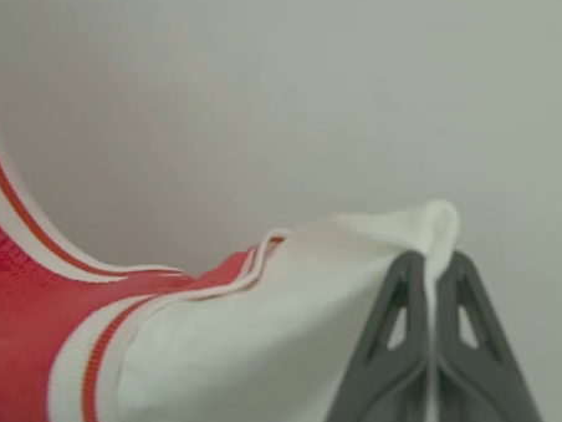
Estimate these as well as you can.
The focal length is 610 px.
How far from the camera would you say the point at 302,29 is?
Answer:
29.9 centimetres.
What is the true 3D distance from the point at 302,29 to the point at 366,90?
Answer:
4.1 centimetres.
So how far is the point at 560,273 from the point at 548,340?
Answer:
4.3 centimetres.
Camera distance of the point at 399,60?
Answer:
28.6 centimetres.
